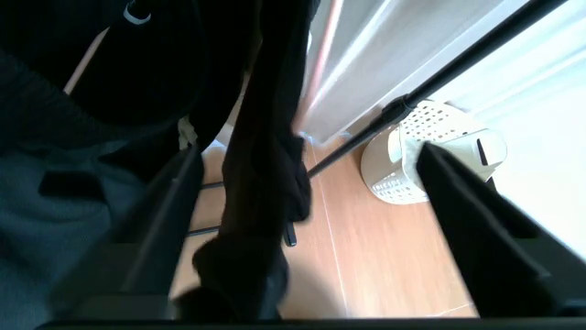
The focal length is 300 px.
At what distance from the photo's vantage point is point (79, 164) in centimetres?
18.0

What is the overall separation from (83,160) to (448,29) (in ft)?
2.310

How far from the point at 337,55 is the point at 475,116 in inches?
32.24

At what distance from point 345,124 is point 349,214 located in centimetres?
40.9

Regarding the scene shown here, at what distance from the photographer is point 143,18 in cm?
20.5

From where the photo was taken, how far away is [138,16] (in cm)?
20.7

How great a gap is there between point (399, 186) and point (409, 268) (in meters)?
0.418

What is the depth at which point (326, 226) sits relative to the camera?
1.240m

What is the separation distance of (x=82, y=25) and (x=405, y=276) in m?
1.364

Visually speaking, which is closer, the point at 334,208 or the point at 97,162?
the point at 97,162

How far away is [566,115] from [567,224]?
1.429ft

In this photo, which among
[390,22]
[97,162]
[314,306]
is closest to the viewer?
[97,162]

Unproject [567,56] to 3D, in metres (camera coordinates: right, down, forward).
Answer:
(0.679, -0.265, 0.722)

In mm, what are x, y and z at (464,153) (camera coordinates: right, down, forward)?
(750, -49, 1268)

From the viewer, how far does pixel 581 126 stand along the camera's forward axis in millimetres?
1151

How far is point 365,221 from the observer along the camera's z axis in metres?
1.290

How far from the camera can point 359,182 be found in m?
1.345

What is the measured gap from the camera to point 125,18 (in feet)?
0.658

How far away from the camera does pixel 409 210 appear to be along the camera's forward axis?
4.463ft

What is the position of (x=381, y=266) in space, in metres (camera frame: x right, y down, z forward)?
(0.384, 0.425, 1.246)

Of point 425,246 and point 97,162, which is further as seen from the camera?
point 425,246

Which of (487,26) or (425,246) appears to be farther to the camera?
(425,246)

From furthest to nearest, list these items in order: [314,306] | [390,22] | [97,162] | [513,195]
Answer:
[513,195]
[314,306]
[390,22]
[97,162]
